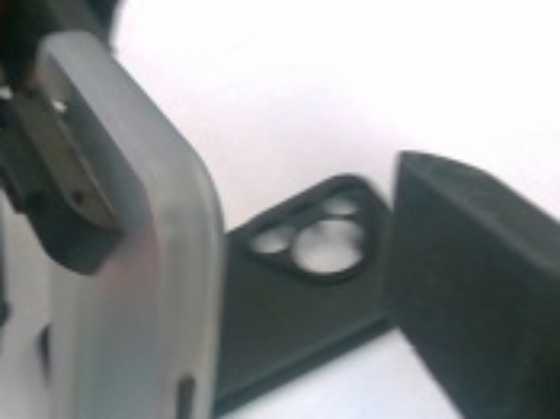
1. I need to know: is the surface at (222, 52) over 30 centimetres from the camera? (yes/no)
yes
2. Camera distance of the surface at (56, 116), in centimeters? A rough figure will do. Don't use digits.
fifteen centimetres
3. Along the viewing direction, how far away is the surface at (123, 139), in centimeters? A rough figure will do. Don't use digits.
thirteen centimetres
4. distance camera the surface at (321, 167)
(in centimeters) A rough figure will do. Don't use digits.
thirty-four centimetres
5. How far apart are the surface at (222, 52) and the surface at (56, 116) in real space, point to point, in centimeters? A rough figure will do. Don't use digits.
twenty-nine centimetres
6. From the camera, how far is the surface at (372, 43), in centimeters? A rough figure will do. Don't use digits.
forty centimetres
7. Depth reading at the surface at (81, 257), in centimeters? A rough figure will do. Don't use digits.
fifteen centimetres
